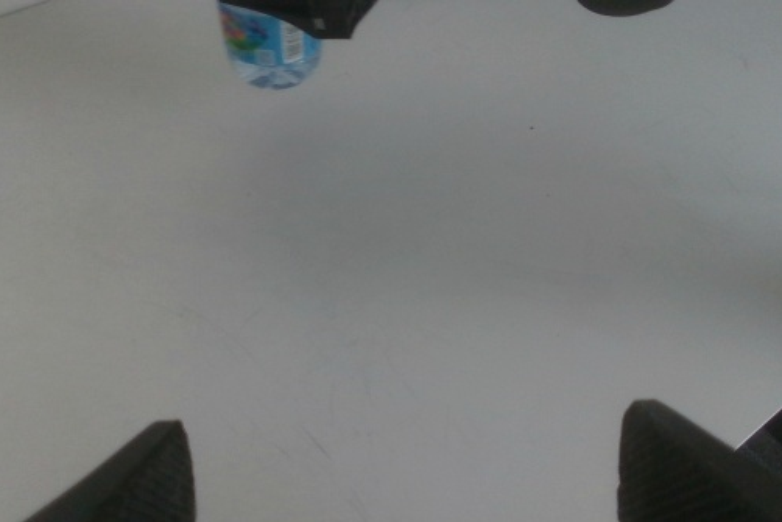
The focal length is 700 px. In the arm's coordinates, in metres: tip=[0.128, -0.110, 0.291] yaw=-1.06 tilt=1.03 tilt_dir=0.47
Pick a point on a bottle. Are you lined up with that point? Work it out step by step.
Bottle: at (273, 47)
Going straight down, the gripper lands: below the picture
Gap right in the picture ≈ -0.059 m
Gap up in the picture ≈ 0.312 m
Picture right, in the arm's axes = (cos(yaw), sin(yaw)) = (cos(-1.06), sin(-1.06)) = (0.489, -0.872)
Picture up, in the arm's axes = (-sin(yaw), cos(yaw)) = (0.872, 0.489)
Move = gap right · picture right + gap up · picture up = -0.059 · (0.489, -0.872) + 0.312 · (0.872, 0.489) = (0.243, 0.204) m
Goal = tip + move = (0.128, -0.110) + (0.243, 0.204) = (0.371, 0.094) m
Distance to move = √(0.243² + 0.204²) = 0.317 m
Lined up (within 0.02 m)? 0.317 ≥ 0.02, so no
